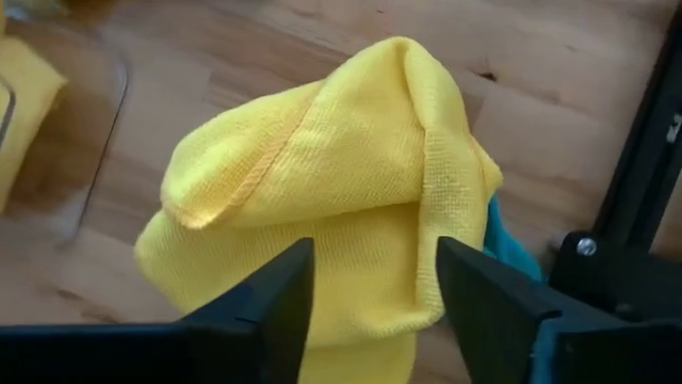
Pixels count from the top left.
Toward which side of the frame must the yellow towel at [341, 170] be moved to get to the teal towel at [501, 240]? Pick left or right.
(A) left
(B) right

(B)

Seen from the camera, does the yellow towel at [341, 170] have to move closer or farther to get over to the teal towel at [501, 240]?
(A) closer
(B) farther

(B)

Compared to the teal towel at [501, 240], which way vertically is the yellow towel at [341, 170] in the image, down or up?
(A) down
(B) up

(B)

